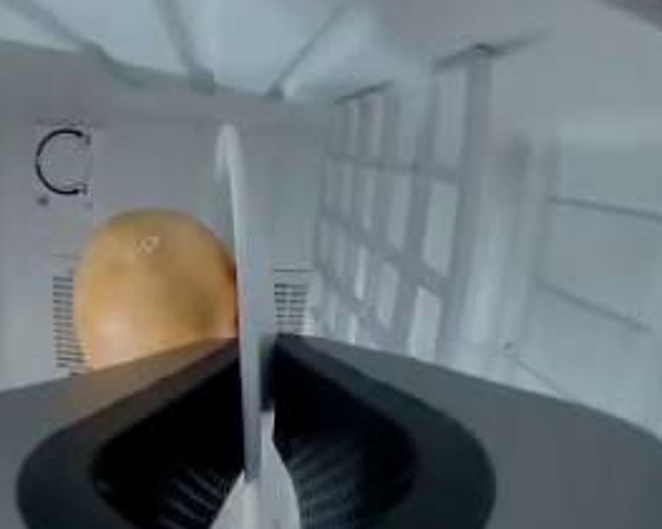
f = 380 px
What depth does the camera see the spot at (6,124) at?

7.2 inches

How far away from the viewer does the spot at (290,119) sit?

9.2 inches

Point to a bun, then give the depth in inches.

(147,290), 4.3 inches

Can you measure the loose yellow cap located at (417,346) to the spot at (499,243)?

I don't see the loose yellow cap anywhere in the frame.

